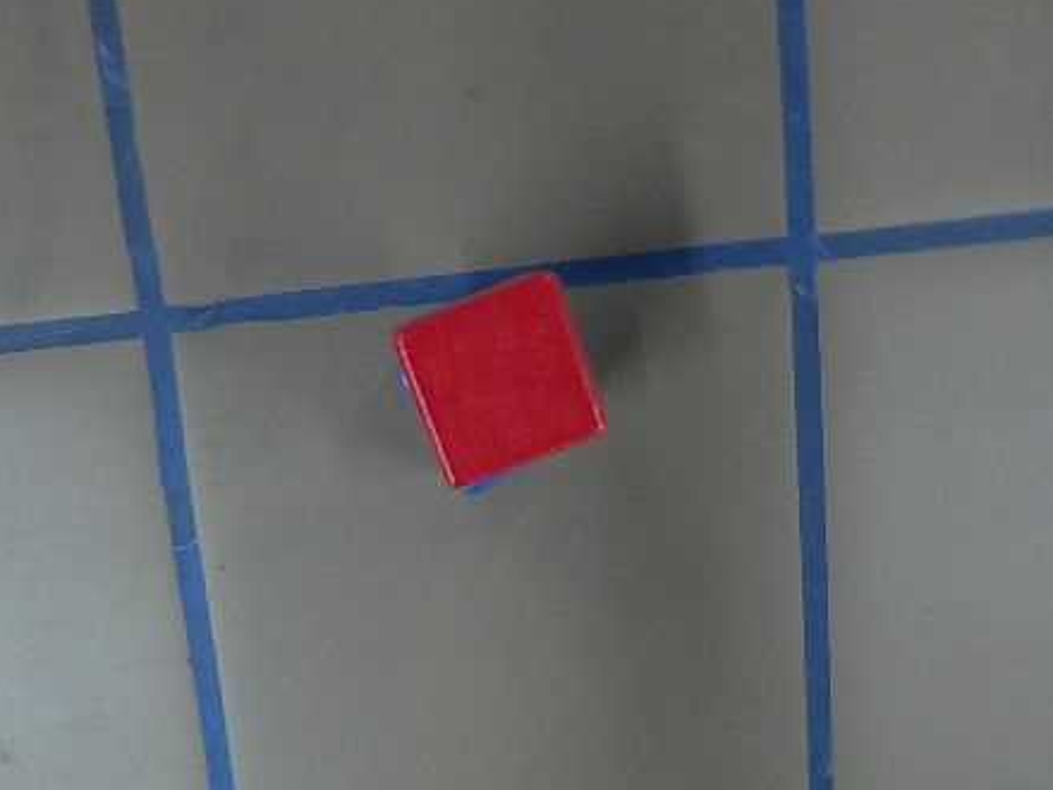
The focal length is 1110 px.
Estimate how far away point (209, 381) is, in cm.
35.5
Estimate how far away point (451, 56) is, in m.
0.34
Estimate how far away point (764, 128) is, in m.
0.34
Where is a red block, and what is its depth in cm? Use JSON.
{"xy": [498, 381], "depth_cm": 31.8}
